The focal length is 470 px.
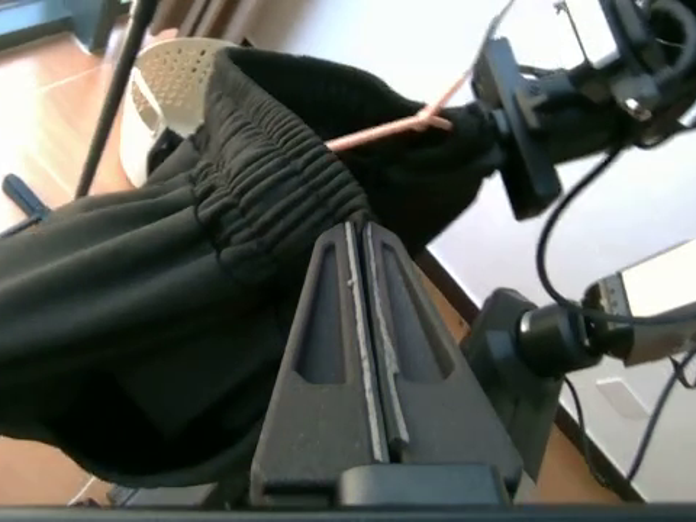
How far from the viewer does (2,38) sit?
1205 mm

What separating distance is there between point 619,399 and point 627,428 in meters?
0.131

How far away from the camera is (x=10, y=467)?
0.926 metres

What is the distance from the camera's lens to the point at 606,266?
1.414 metres

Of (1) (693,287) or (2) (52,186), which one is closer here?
(1) (693,287)

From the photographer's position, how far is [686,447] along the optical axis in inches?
66.69

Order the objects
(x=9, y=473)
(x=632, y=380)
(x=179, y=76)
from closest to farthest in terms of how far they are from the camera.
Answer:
1. (x=9, y=473)
2. (x=179, y=76)
3. (x=632, y=380)

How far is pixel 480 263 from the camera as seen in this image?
172.1 centimetres

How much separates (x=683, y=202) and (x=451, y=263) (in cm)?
73.9

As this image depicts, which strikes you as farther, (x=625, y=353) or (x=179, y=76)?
(x=179, y=76)

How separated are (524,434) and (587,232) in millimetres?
1015

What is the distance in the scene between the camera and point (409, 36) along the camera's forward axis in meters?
1.411

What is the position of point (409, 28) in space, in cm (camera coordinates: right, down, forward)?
(17.9, -68.9, 139.8)

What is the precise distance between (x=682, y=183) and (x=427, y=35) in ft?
2.562

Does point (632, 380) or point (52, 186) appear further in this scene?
point (632, 380)

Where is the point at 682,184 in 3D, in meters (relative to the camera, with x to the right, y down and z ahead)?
(0.833, -0.191, 1.215)

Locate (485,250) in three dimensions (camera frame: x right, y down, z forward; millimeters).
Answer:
(475, -40, 1678)

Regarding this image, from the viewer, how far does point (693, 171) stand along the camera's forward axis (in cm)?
118.9

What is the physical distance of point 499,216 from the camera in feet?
5.159

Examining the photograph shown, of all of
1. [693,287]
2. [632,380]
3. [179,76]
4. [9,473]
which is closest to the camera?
[693,287]

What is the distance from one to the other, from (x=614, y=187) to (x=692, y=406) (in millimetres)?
839

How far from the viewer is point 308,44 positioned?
5.206ft

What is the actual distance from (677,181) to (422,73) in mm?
744
